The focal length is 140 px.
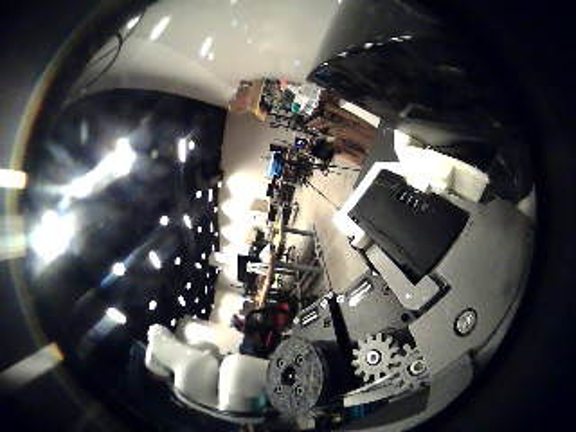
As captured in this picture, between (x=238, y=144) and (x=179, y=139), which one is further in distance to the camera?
(x=238, y=144)

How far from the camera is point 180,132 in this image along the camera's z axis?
2848mm

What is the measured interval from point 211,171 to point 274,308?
533.9 cm

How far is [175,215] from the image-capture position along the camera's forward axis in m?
3.56

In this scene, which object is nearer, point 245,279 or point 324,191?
point 245,279

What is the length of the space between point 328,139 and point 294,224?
105.59 inches

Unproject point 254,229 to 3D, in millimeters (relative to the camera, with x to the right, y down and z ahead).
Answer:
(-1371, 693, 5777)

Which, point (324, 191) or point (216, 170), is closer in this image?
point (324, 191)

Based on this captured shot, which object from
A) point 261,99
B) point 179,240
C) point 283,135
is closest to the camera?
point 261,99

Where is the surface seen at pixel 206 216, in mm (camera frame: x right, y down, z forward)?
(-3442, 146, 5321)

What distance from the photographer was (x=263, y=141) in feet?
15.95

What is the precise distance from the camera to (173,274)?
3.62m

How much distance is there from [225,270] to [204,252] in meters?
1.47

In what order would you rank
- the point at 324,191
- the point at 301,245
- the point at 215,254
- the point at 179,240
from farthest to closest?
the point at 215,254, the point at 179,240, the point at 301,245, the point at 324,191

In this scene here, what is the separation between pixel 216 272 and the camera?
6204 mm

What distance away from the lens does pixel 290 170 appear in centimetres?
443.7

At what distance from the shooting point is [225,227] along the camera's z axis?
6223 mm

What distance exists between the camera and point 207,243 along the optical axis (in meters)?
5.69

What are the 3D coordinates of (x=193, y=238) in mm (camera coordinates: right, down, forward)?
(-3675, 990, 4694)

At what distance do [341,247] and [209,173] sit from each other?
539.3cm

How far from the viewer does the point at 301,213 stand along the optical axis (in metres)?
3.91

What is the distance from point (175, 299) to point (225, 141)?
21.430 ft

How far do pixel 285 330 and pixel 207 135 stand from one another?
592.1cm
